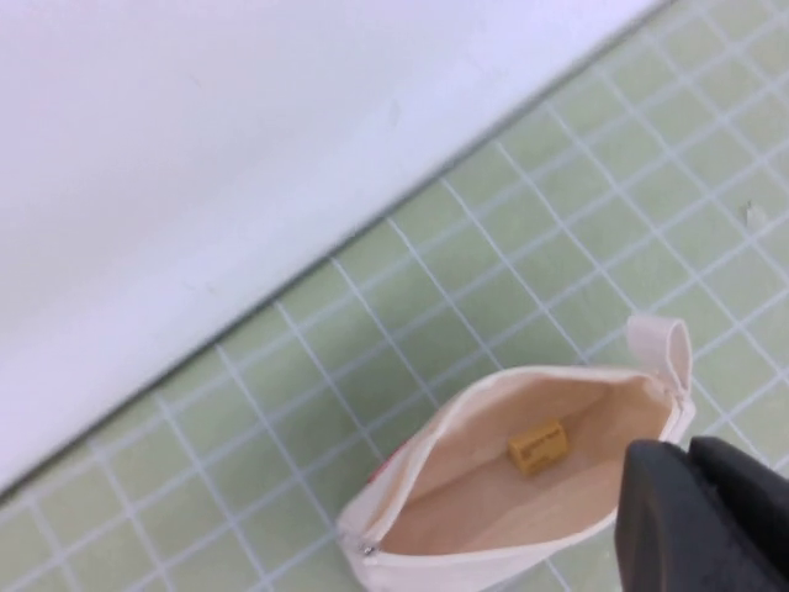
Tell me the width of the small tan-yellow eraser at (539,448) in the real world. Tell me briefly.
The true width of the small tan-yellow eraser at (539,448) is 1.0 inches.
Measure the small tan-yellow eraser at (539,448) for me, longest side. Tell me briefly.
The maximum extent of the small tan-yellow eraser at (539,448) is roughly 1.5 inches.
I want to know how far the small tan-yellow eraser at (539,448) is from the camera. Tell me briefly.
The camera is separated from the small tan-yellow eraser at (539,448) by 18.5 inches.
